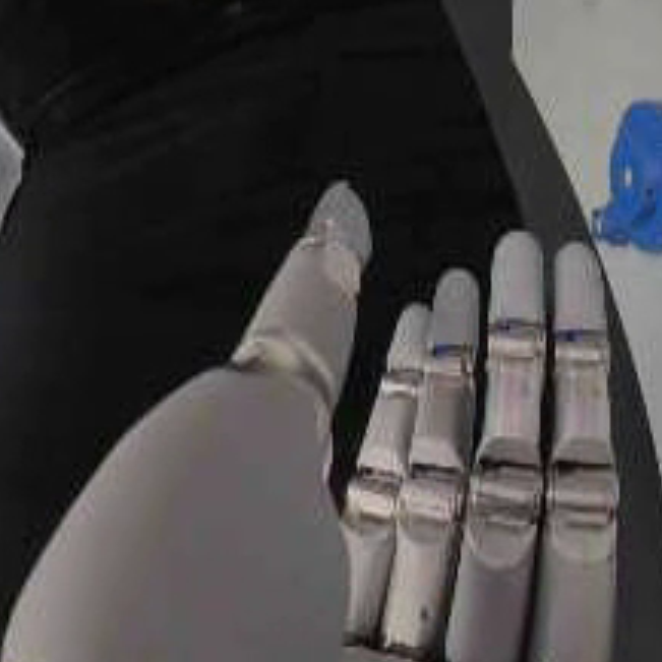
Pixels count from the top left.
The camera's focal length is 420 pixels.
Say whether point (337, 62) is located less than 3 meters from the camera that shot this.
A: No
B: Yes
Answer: B
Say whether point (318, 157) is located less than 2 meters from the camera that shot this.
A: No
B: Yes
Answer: B
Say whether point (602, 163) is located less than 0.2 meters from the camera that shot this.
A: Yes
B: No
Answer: B
